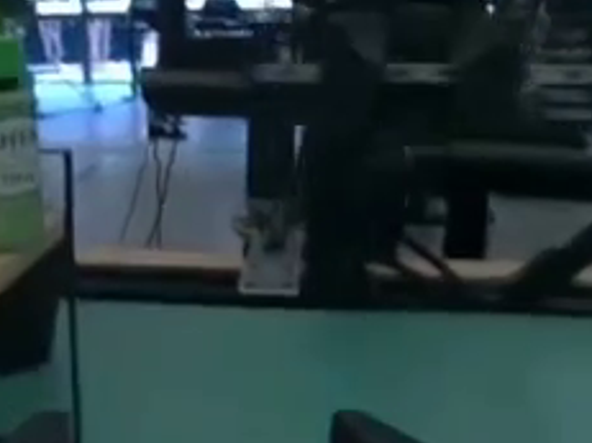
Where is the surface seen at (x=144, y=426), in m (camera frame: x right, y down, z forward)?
(-0.094, 0.128, 0.503)

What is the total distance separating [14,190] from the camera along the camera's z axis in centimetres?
36.4

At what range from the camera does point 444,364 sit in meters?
0.609

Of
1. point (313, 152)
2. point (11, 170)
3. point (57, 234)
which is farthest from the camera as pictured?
point (313, 152)

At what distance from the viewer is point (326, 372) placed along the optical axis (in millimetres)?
590

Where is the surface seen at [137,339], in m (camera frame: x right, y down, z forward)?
(-0.123, 0.091, 0.630)

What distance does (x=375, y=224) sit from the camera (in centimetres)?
71.4

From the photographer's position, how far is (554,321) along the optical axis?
0.699 m

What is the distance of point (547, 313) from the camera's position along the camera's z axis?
71.0 cm

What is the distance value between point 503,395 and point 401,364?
0.072 meters

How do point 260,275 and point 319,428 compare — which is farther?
point 260,275

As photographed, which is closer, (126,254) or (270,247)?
(270,247)

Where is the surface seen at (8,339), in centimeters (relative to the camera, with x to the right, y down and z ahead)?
(-20.3, 8.2, 55.9)

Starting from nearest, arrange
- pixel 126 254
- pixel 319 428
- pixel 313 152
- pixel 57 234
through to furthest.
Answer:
1. pixel 57 234
2. pixel 319 428
3. pixel 313 152
4. pixel 126 254

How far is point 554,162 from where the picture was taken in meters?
1.069

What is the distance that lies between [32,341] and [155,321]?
0.122 m

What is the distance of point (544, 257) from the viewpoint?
713 millimetres

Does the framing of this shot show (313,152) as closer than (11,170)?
No

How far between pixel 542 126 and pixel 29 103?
87.9cm

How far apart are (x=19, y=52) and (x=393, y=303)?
432mm

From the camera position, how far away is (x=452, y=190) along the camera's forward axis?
1.143 metres

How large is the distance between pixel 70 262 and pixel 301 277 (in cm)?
21.3

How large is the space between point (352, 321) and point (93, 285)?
0.228 meters
